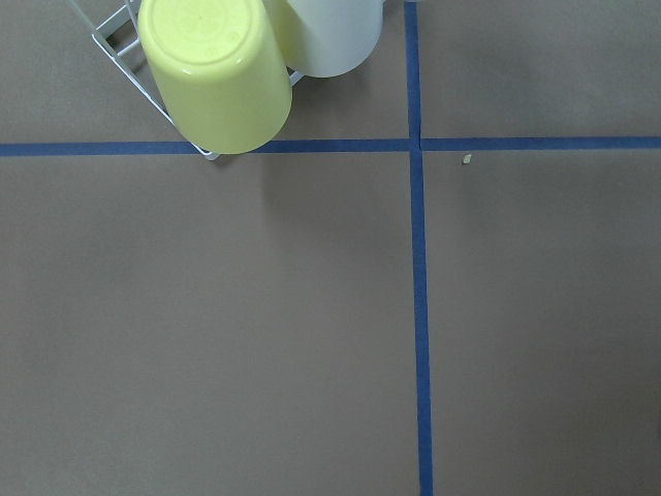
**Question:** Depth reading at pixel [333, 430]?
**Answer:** 13.6 inches

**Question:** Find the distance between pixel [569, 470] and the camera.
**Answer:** 13.6 inches

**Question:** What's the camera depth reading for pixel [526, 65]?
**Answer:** 14.7 inches

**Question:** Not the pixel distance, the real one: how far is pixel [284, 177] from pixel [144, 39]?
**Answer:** 6.5 inches

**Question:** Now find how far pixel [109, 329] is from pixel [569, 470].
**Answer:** 13.7 inches

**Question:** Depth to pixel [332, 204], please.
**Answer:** 14.2 inches

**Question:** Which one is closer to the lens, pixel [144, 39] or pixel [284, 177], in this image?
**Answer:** pixel [144, 39]

